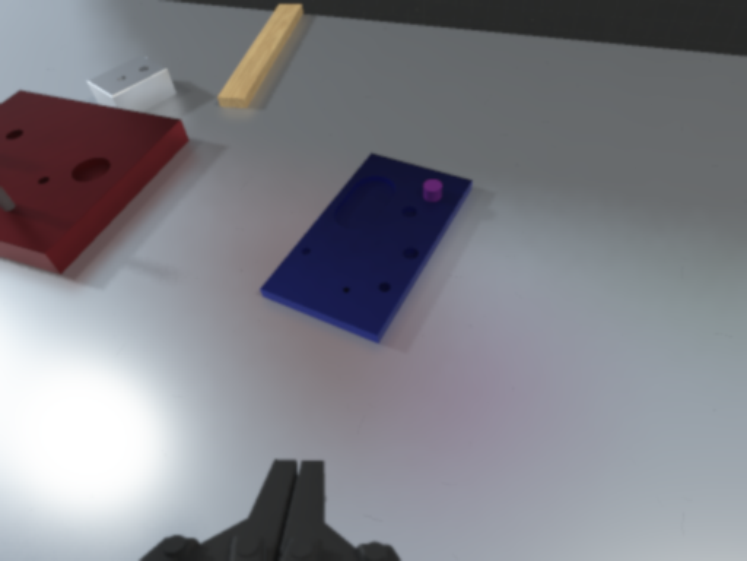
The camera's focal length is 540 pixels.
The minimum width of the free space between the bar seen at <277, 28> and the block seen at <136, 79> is 0.057 m.
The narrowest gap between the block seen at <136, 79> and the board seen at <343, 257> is 0.241 m.
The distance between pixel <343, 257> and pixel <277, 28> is 0.367 m.
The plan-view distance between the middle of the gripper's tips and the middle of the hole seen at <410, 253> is 0.211 m.
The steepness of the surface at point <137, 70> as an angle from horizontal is 3°.
